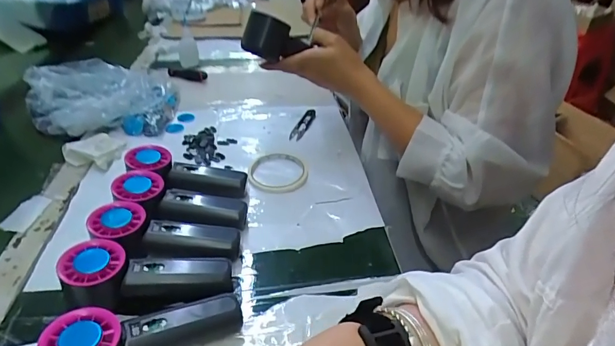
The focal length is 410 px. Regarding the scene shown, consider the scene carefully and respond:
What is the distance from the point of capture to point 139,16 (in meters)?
1.395

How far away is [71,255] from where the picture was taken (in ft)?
1.264

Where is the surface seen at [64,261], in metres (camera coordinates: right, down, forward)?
(-0.226, 0.082, 0.378)

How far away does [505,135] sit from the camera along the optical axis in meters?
0.478

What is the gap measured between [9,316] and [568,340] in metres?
0.474

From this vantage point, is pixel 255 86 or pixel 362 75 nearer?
pixel 362 75

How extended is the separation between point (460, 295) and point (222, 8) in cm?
137.2

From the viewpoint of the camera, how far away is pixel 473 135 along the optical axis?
47.9 centimetres

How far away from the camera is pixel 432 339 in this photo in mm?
290

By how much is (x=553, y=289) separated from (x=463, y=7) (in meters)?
0.347

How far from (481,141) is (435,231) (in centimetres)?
19.7

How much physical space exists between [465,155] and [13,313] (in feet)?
1.660

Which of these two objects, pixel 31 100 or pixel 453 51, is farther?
pixel 31 100

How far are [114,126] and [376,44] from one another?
46.4cm

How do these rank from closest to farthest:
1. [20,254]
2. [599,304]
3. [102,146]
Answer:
[599,304]
[20,254]
[102,146]

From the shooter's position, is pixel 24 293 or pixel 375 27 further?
pixel 375 27

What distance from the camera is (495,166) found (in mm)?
489

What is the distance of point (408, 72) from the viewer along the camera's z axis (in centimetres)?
57.2

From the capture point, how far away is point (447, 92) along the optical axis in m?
0.513

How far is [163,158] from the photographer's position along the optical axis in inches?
21.12

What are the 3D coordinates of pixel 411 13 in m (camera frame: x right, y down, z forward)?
(0.139, -0.212, 0.541)

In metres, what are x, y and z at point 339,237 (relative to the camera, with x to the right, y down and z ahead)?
(0.039, 0.080, 0.501)

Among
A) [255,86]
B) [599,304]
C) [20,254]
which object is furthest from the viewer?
[255,86]
